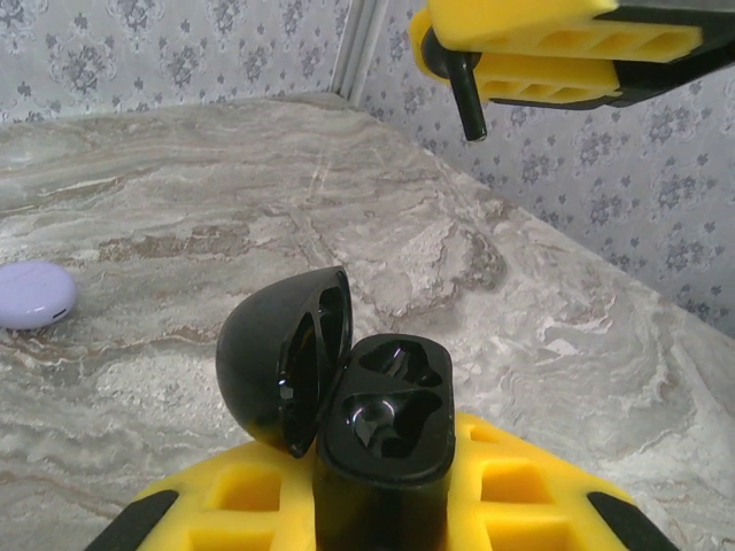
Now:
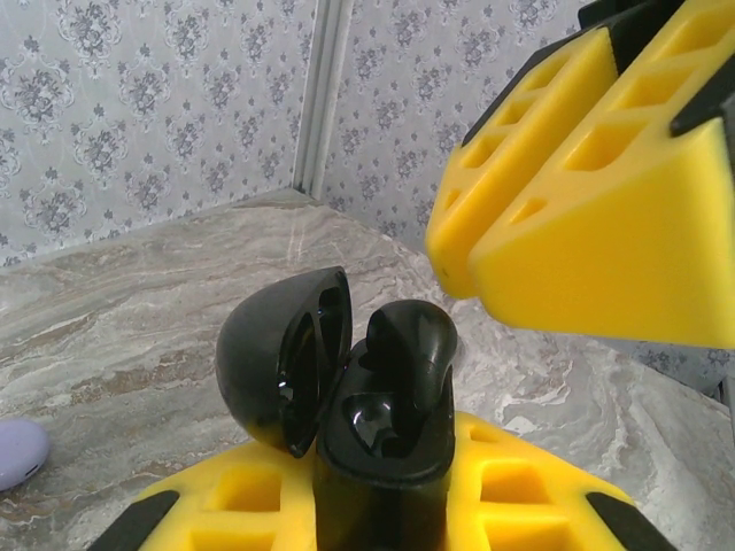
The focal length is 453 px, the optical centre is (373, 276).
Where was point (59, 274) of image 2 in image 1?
[85, 135]
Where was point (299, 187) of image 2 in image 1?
[337, 92]
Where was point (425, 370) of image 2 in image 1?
moved
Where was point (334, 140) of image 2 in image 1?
[381, 43]
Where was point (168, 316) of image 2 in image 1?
[200, 191]
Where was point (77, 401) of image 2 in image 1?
[105, 258]
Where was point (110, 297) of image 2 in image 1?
[140, 165]
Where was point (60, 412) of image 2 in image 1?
[87, 266]
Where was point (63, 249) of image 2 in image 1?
[89, 114]
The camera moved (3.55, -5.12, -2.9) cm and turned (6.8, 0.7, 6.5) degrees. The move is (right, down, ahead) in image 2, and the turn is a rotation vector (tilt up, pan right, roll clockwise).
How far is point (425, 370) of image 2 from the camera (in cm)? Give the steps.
In image 1: it moved, so can't triangulate
Depth by eye ≈ 7.3 cm
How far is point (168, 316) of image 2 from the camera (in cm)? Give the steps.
In image 1: (200, 191)
Lens distortion: small
With the camera's turn undone = (200, 191) rotated by (-6.8, -0.7, -6.5) degrees = (190, 265)
Disparity in y = 265 - 316 = -51 px
Pixels from centre = 265 - 276 = -11 px
Depth = (focal length * move down - pixels from centre * move ahead) / disparity = (453 * (-5.12) - (-11) * (-2.9)) / (-51) = (-2319.36 - 31.9) / (-51) = -2351.26 / (-51) = 46.1 cm
